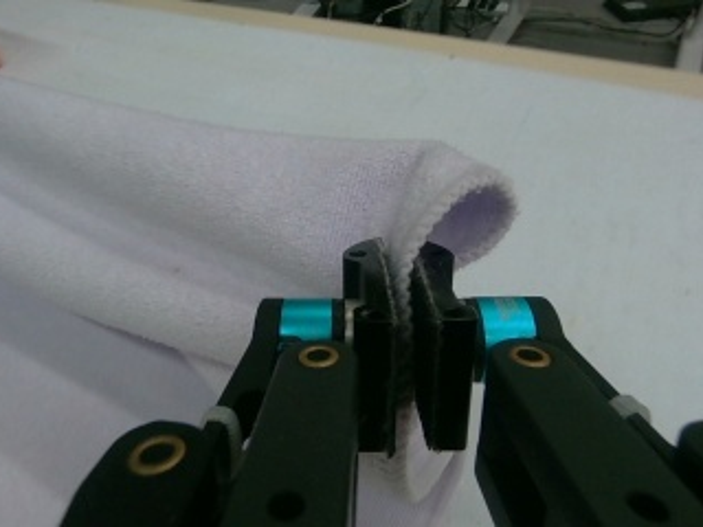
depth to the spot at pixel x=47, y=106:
18.1cm.
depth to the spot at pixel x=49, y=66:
40.3cm.
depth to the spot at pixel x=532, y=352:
7.1cm.
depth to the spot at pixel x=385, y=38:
42.5cm.
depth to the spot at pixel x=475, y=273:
22.0cm.
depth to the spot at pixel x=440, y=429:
8.0cm.
